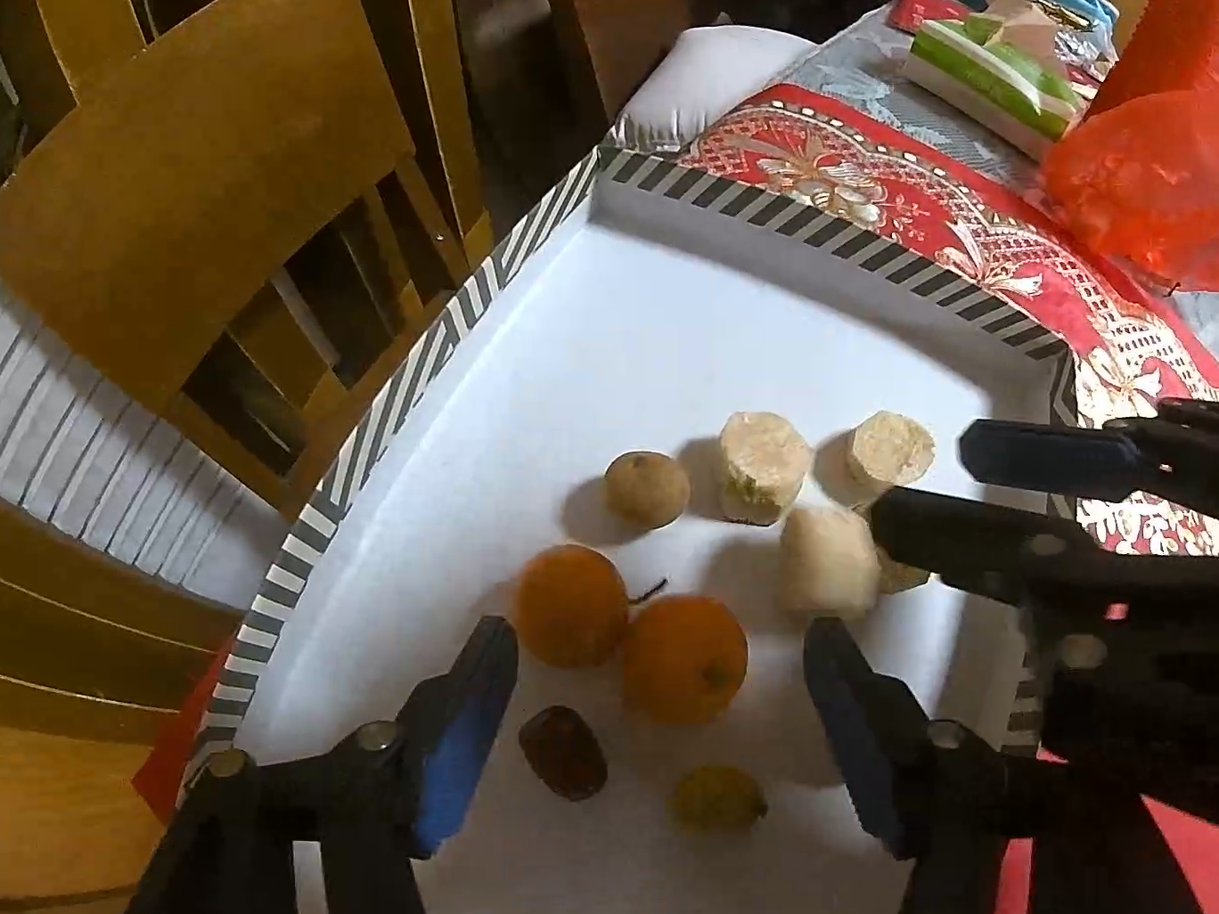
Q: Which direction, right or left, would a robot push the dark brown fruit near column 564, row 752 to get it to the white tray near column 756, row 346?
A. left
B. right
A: B. right
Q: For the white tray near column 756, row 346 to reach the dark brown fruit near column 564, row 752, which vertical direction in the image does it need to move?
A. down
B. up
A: A. down
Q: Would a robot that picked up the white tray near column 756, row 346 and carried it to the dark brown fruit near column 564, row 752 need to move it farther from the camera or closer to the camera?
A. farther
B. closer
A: B. closer
